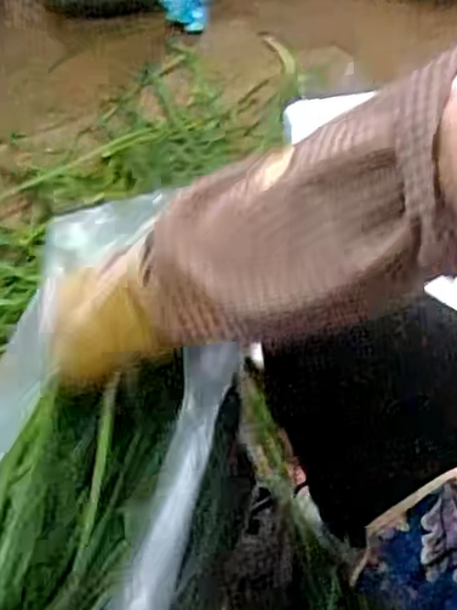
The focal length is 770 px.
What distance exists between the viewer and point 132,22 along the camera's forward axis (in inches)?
52.74

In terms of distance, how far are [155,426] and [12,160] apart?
783 millimetres

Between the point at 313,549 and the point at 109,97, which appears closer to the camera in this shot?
the point at 313,549

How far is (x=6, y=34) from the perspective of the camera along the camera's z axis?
1309 mm

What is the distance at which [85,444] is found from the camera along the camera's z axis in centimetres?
55.4

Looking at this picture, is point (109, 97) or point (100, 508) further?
point (109, 97)

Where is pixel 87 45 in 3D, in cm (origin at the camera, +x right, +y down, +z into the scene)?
(-22.8, -42.5, 132.9)

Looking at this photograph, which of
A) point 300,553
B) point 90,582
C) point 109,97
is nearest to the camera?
point 90,582

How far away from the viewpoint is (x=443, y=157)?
1.112ft

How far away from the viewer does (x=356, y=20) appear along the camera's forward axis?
130.5 cm

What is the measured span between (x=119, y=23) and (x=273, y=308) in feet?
3.452

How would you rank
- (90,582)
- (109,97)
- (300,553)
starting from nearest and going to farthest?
(90,582)
(300,553)
(109,97)

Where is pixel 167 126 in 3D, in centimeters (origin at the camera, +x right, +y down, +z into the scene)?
(-9.2, -27.6, 124.0)

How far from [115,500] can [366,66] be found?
0.969 metres

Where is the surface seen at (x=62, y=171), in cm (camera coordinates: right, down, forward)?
(-24.2, -19.4, 118.3)

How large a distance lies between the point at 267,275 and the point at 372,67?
1001 mm

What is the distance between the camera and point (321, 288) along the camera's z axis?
1.291ft

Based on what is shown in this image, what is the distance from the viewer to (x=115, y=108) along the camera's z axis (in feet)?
4.088

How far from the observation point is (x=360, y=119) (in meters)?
0.385

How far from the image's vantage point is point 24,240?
1.100 metres

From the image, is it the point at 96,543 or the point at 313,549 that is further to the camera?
the point at 313,549

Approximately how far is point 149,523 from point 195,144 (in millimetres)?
778

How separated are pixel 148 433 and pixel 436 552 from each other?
22.3cm
